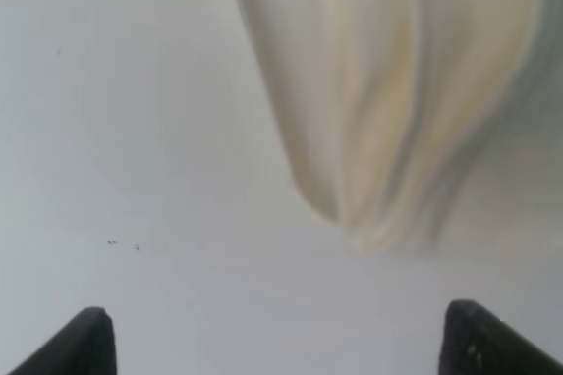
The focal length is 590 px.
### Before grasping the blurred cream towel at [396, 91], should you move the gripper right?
Yes

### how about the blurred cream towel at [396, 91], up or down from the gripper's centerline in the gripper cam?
Up

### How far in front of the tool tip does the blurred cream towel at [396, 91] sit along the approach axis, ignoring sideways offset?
10.7 cm

